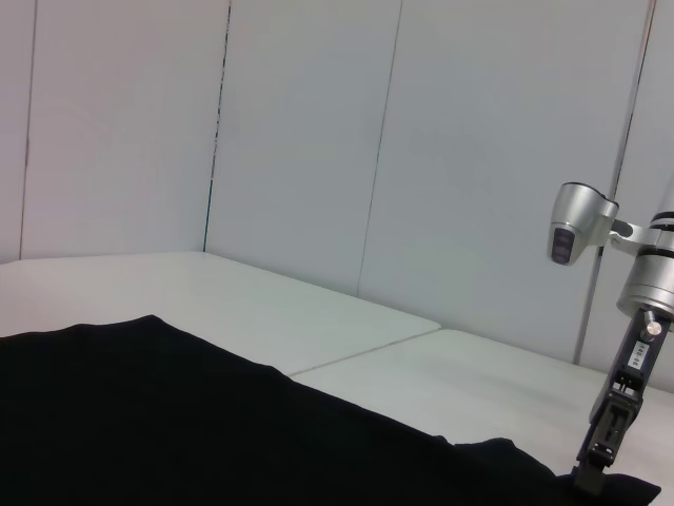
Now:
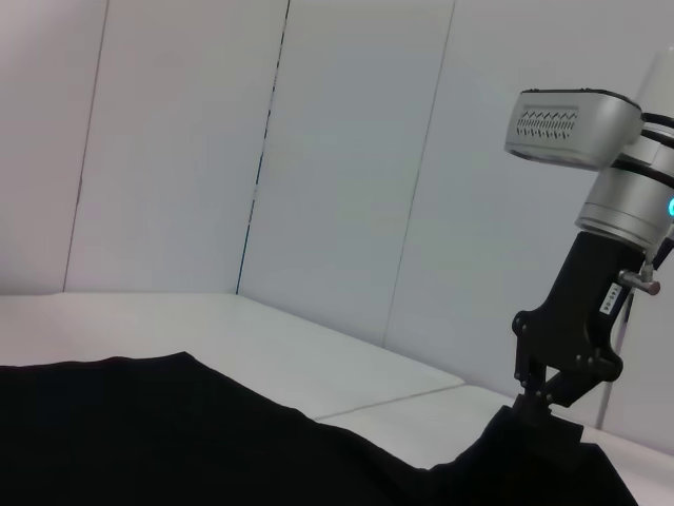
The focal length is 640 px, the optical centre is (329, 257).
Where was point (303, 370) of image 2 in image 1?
[277, 326]
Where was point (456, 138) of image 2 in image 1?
[422, 76]
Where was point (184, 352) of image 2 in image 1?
[152, 315]
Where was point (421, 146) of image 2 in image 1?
[386, 86]
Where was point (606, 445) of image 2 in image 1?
[584, 382]
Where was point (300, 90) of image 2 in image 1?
[256, 32]
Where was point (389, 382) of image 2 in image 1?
[365, 332]
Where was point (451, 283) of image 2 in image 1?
[423, 227]
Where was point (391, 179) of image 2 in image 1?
[357, 123]
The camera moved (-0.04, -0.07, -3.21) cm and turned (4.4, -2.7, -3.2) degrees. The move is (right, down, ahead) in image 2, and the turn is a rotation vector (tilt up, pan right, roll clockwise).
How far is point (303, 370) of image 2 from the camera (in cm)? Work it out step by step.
In image 1: (277, 326)
Lens distortion: small
With the camera's turn undone = (277, 326) rotated by (-4.4, 2.7, 3.2) degrees = (302, 374)
Shift in y = 374 - 370 = 4 px, too small to triangulate
Depth by eye ≈ 91.4 cm
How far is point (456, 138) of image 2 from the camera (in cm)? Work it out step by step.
In image 1: (422, 76)
Lens distortion: small
With the camera's turn undone = (422, 76) rotated by (-4.4, 2.7, 3.2) degrees = (460, 133)
Shift in y = 133 - 138 = -5 px, too small to triangulate
Depth by eye ≈ 108.2 cm
